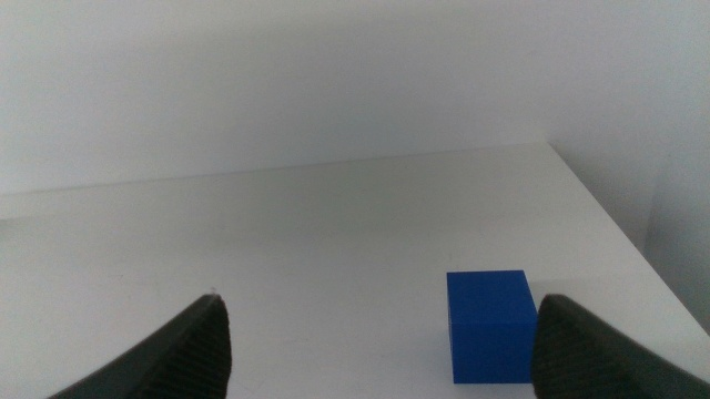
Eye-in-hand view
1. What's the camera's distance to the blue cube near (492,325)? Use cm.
28.7 cm or so.
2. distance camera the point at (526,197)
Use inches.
Somewhere near 20.7 in.
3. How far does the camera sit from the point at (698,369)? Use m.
Looks like 0.313 m.
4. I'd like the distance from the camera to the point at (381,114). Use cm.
About 63.6 cm.
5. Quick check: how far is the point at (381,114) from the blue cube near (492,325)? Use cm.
Around 39.4 cm.
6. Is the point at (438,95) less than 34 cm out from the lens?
no
